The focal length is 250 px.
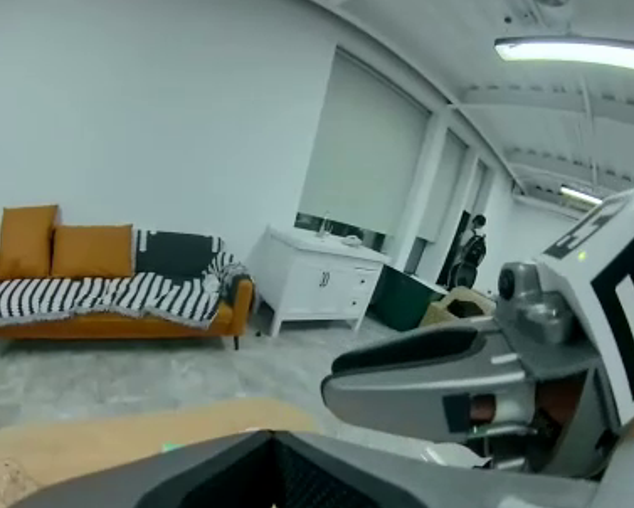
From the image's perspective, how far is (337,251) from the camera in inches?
78.40

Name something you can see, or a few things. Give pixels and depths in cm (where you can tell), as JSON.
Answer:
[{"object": "white cabinet", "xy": [320, 276], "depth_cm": 201.8}, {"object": "plain white wall", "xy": [66, 76]}, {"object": "ceiling strip lamp", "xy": [582, 51]}, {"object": "orange sofa", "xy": [100, 293], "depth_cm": 108.8}]

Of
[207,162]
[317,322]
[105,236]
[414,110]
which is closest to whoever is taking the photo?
[105,236]

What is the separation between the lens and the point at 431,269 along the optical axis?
3919mm

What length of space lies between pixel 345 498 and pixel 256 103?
7.320ft

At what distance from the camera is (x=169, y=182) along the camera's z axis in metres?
1.649

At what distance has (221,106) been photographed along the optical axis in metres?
1.720

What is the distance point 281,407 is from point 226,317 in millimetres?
863

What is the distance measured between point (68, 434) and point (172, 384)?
863mm

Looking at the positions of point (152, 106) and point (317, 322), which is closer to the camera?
point (152, 106)

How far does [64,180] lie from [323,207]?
2195mm

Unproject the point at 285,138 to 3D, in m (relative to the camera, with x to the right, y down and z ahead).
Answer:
(-0.236, -0.944, 2.050)

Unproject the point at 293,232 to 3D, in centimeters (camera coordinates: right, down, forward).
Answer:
(-18.7, -17.3, 208.9)

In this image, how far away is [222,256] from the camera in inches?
71.90

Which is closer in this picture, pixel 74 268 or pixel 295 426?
pixel 295 426

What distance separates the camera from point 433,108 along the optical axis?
9.660 ft

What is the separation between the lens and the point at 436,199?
141.44 inches

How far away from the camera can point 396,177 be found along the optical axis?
9.968ft
